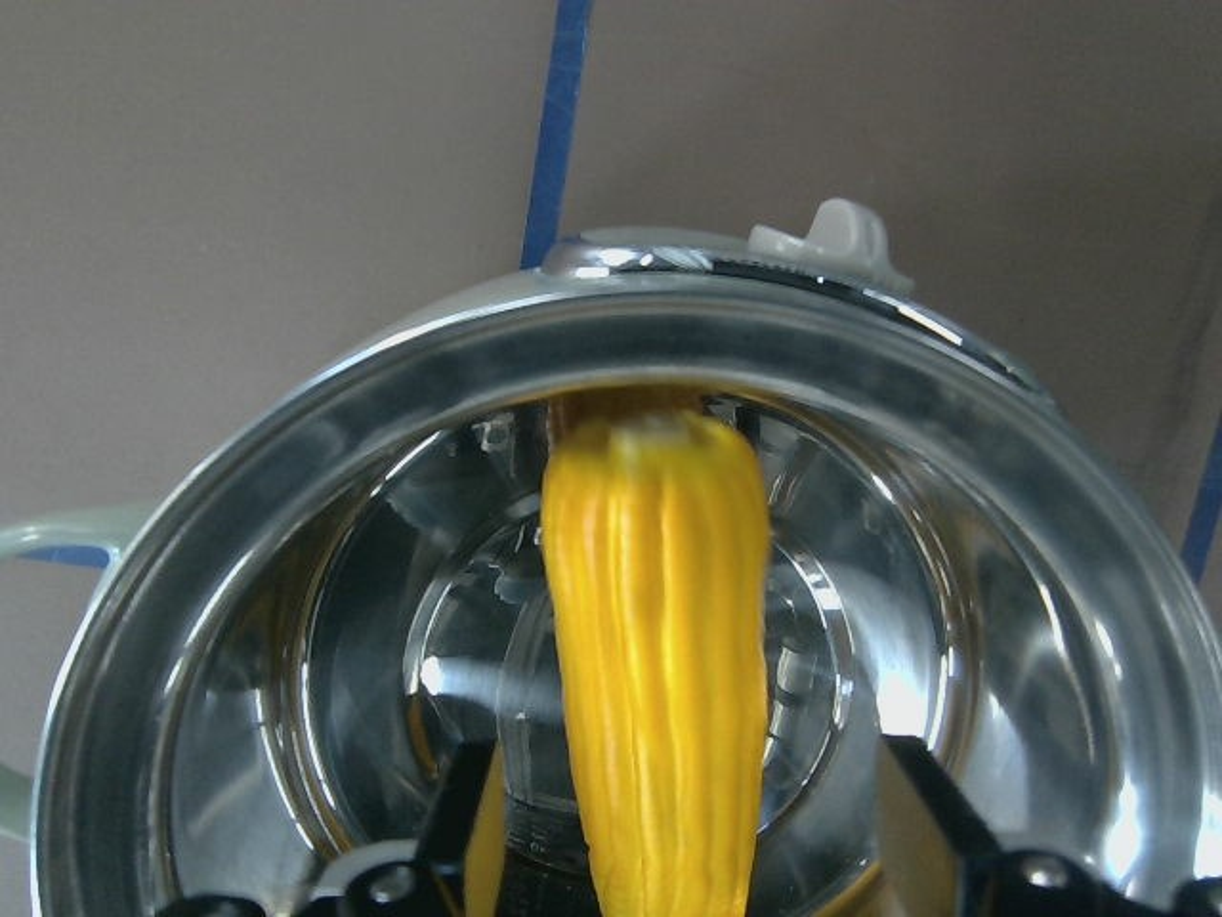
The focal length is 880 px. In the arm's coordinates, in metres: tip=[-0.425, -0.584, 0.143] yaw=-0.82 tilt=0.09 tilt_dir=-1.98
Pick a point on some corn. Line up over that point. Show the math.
Corn: at (655, 507)
Where the gripper would land: (666, 693)
Error right in the image ≈ -0.003 m
Error up in the image ≈ 0.042 m
Image right, in the arm's axes = (cos(yaw), sin(yaw)) = (cos(-0.82), sin(-0.82)) = (0.682, -0.731)
Image up, in the arm's axes = (-sin(yaw), cos(yaw)) = (0.731, 0.682)
Move = error right × image right + error up × image up = -0.003 × (0.682, -0.731) + 0.042 × (0.731, 0.682) = (0.029, 0.031) m
New position = tip + move = (-0.425, -0.584) + (0.029, 0.031) = (-0.396, -0.553) m
Length of the move = √(0.029² + 0.031²) = 0.042 m
Lined up already (within 0.02 m)? 0.042 ≥ 0.02, so no
